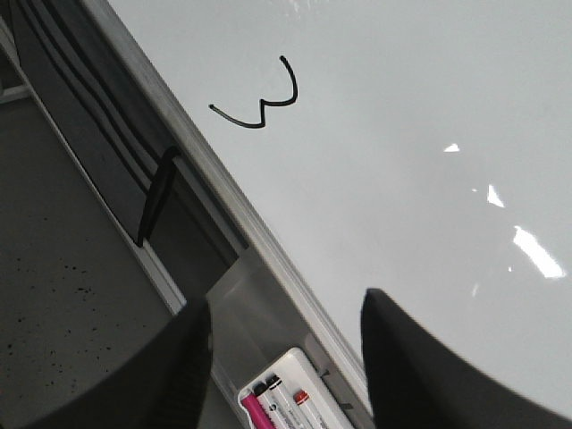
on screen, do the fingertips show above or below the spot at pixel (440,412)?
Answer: In the photo, the fingertips are above the spot at pixel (440,412).
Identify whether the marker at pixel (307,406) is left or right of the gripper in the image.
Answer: Confirmed: right.
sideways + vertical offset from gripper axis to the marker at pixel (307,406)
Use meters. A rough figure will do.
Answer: You'd move 0.02 m right and 0.28 m down.
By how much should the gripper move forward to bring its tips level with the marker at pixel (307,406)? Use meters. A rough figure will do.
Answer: That'd be 0.25 m.
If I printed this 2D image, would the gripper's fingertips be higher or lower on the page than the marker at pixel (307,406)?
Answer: The gripper's fingertips are higher in the 2D image.
